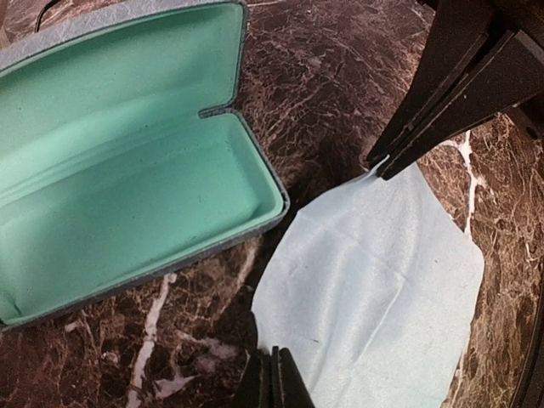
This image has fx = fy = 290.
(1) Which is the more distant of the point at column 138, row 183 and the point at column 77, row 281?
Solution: the point at column 138, row 183
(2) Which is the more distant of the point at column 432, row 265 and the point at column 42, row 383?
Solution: the point at column 432, row 265
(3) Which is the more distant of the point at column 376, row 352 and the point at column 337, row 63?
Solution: the point at column 337, row 63
